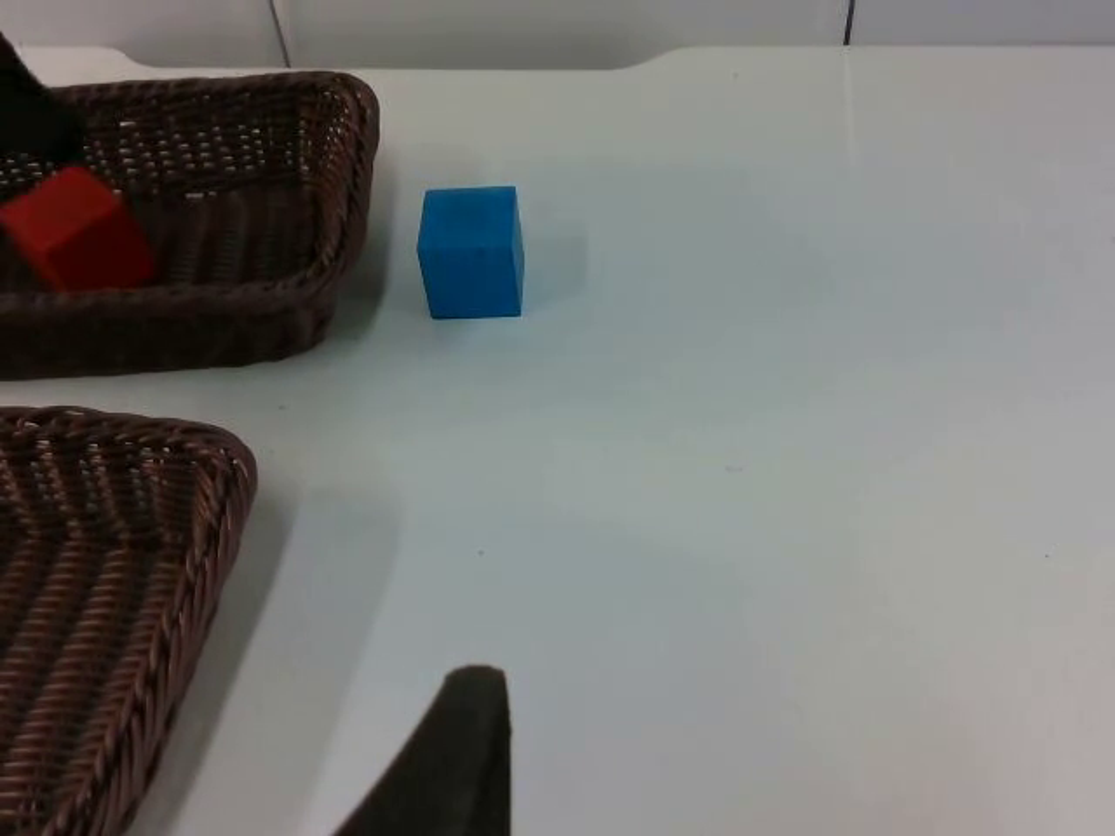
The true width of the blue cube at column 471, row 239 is 5.3 cm.
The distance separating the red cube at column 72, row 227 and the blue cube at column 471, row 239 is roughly 19.7 cm.
